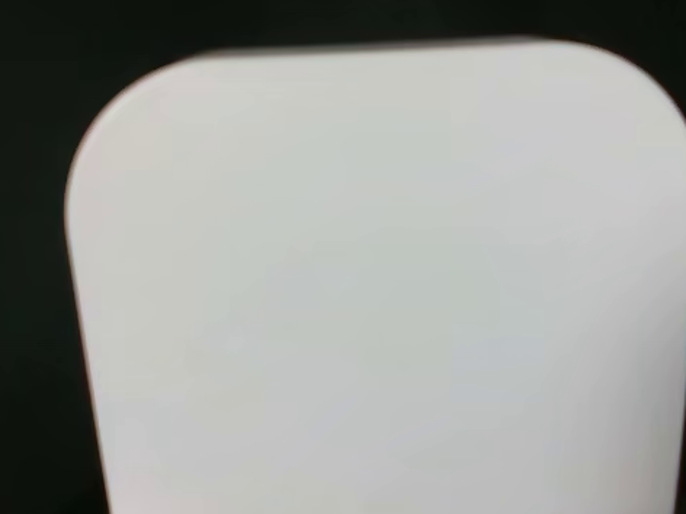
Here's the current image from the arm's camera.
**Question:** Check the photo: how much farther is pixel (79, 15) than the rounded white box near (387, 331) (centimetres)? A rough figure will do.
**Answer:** 12 cm

